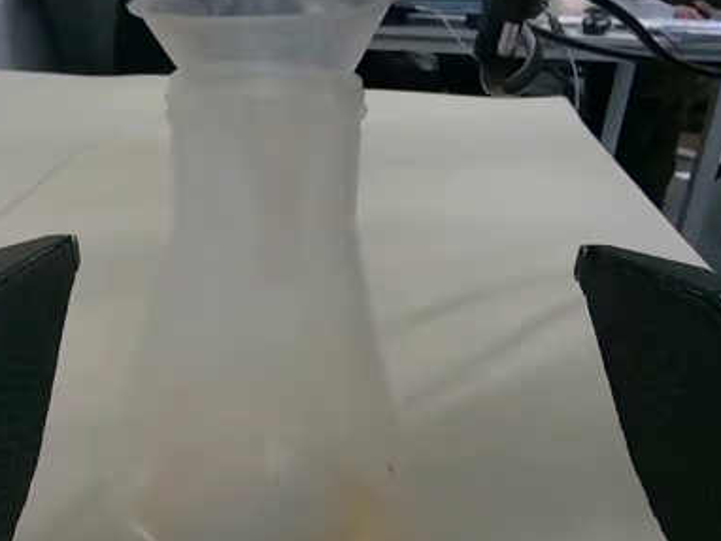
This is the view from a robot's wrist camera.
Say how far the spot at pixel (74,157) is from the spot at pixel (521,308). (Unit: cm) Straight line: 33.3 cm.
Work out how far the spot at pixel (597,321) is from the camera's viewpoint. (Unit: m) Close to 0.105 m.
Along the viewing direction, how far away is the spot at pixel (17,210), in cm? About 41.9 cm.
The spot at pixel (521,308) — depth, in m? 0.345 m from the camera.
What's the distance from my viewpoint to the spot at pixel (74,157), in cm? 50.8 cm, roughly.
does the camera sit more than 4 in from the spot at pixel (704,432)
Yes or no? No
